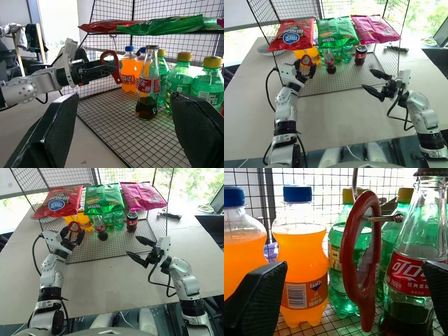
[request] How much is the distance from point <251, 295> to point <325, 295> (centimeters)? A rough figure will do. Return JSON.
[reply] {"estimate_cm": 18}
[request] Need depth of point <251, 295> from the camera. I need it in centimeters. A rough figure will do. Return JSON.
[reply] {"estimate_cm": 6}
[request] Say the depth of point <279, 275>. I need it in centimeters. A rough figure will do. Return JSON.
[reply] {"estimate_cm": 9}
[request] Say which is more distant from the camera: point <325, 295> or point <392, 258>. Return JSON.
[reply] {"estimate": "point <325, 295>"}
[request] From the camera, how far is point <287, 256> (centimeters)? A rough figure will do. Return JSON.
[reply] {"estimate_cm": 21}
[request] Let me know the depth of point <301, 224>. I need it in centimeters. A rough figure will do. Return JSON.
[reply] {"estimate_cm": 21}
[request] Please report the distance between the lens and point <312, 251>. I need it in centimeters. A rough figure will do. Return JSON.
[reply] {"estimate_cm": 21}
